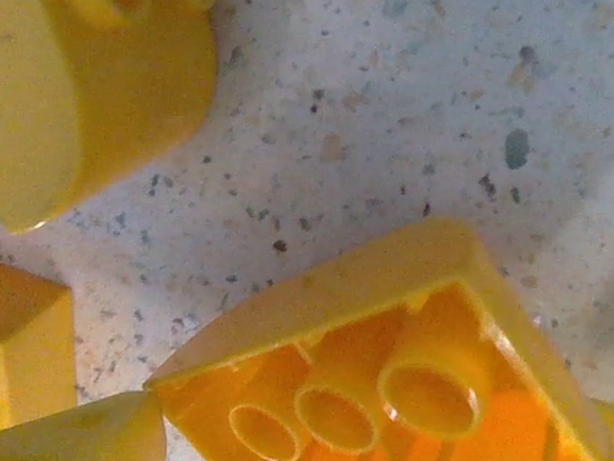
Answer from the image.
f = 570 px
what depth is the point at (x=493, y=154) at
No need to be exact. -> 78 millimetres
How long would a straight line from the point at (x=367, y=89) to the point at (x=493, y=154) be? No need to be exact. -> 20 millimetres
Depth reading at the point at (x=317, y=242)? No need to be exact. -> 94 millimetres
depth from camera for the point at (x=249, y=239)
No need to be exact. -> 98 millimetres
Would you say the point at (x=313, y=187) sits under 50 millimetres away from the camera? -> no
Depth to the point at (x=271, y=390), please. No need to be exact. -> 88 millimetres
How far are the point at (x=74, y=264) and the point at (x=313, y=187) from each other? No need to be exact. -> 55 millimetres
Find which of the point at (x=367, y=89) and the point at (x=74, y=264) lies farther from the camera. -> the point at (x=74, y=264)
